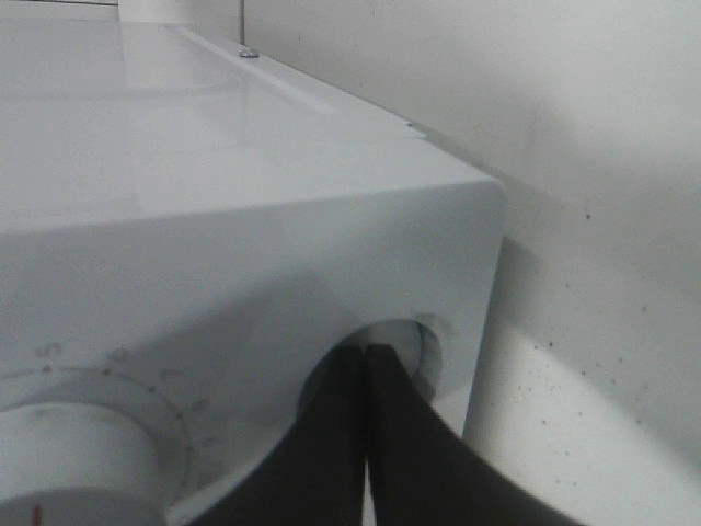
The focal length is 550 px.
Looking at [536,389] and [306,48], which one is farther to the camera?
[306,48]

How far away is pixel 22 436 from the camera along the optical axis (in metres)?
0.08

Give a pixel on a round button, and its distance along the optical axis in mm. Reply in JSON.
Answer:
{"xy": [399, 336], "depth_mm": 114}

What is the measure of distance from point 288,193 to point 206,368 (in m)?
0.03

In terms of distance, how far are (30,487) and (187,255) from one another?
36mm

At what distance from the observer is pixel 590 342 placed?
121 mm

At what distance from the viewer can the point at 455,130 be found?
0.15 m

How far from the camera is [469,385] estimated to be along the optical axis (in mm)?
132

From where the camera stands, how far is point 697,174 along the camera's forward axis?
9.6 cm

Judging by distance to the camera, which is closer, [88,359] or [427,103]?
[88,359]

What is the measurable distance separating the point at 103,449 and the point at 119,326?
18 millimetres

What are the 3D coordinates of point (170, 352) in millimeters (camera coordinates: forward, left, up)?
(89, 29, -18)

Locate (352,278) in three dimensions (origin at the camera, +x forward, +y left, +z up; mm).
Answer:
(101, 0, -7)

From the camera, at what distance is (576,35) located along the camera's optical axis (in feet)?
0.37

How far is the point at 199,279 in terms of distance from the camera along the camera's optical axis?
0.09 m

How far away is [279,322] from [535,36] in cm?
8.5

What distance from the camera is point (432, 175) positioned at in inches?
4.25

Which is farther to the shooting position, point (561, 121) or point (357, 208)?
point (561, 121)
